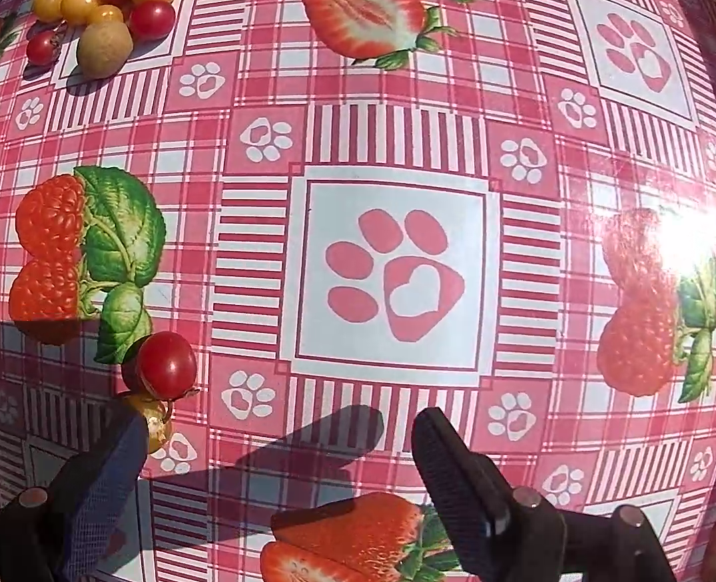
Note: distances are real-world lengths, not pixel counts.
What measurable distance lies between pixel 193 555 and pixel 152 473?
0.042 meters

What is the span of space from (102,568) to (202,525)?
7.1cm

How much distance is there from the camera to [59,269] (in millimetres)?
141

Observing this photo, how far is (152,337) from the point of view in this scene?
128mm

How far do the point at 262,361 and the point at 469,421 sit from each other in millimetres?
79

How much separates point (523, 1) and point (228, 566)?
0.284 m

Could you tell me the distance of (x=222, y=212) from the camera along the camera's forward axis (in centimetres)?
14.2

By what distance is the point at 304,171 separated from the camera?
0.142 metres

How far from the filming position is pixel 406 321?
5.53 inches

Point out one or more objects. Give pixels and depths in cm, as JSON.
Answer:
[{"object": "tablecloth", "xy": [389, 131], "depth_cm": 14.1}, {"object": "red cherry tomato", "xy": [165, 364], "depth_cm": 12.4}]

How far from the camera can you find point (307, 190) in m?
0.142

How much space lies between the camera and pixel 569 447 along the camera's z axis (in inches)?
5.50

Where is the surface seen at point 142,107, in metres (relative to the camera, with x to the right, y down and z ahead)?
(-0.087, -0.079, 0.143)

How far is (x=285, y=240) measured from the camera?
0.142m

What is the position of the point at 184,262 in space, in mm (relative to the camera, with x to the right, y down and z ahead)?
(-64, -11, 142)
